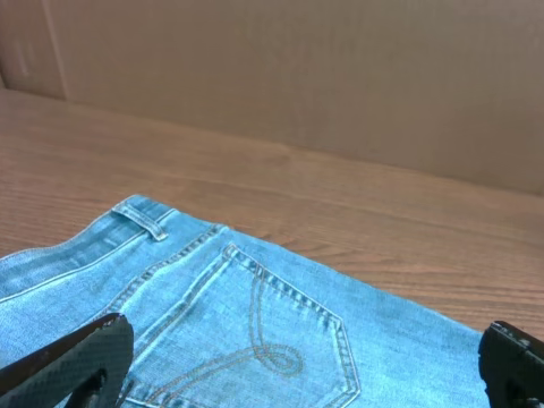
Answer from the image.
Q1. how far do the fingers have to go forward to get to the pocket at (246, 347)
A1. Approximately 4.7 inches

Q2. Does the denim at (266, 332) appear on the left or right relative to the tool tip?
A2. Left

Q3. Need the vertical delta between the gripper's pointing axis and the pocket at (246, 347) in gripper coordinates.
A3. 5.3 inches down

Q4. Identify whether the pocket at (246, 347) is left or right of the gripper in the image.
A4. Left

Q5. Report the distance the denim at (266, 332) lies ahead of the fingertips along the gripper's heading.
A5. Approximately 5.3 inches

